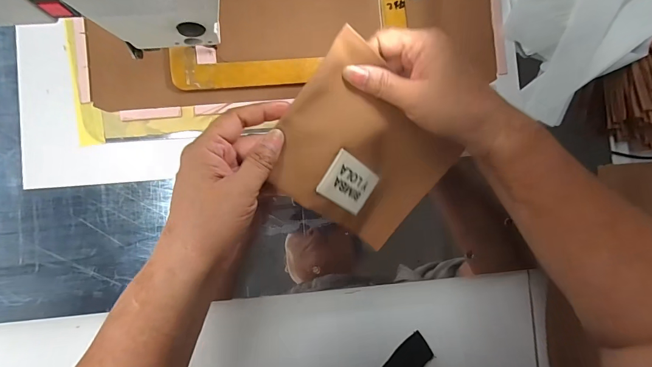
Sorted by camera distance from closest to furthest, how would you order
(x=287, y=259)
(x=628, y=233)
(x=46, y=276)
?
(x=628, y=233) → (x=46, y=276) → (x=287, y=259)

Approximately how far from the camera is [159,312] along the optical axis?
21.2cm

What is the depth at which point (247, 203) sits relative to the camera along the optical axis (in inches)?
9.23

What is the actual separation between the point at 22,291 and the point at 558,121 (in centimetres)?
56.1

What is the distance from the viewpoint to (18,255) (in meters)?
0.325

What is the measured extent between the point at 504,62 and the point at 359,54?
0.621 ft

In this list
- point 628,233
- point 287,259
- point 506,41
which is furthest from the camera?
point 287,259

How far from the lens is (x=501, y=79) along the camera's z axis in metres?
0.361

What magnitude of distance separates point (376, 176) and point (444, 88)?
3.89 inches

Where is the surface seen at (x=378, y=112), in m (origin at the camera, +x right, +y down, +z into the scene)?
(0.043, -0.059, 0.284)

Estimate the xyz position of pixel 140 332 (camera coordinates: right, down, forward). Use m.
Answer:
(-0.113, 0.091, 0.208)

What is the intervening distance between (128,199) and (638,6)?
535 millimetres

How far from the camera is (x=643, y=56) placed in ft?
1.104

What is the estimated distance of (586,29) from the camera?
35.2 centimetres

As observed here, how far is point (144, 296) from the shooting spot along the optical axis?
21.1 centimetres

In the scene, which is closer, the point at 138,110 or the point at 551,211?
the point at 551,211

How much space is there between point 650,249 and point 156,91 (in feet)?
1.388

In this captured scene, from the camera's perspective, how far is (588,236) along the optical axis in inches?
9.54

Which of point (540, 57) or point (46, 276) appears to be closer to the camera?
point (46, 276)

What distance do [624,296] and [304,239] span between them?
531 millimetres

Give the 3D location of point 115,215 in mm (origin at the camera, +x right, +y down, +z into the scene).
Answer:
(-205, 31, 331)

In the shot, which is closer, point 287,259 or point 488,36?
point 488,36

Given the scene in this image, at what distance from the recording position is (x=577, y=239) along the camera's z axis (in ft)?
0.809
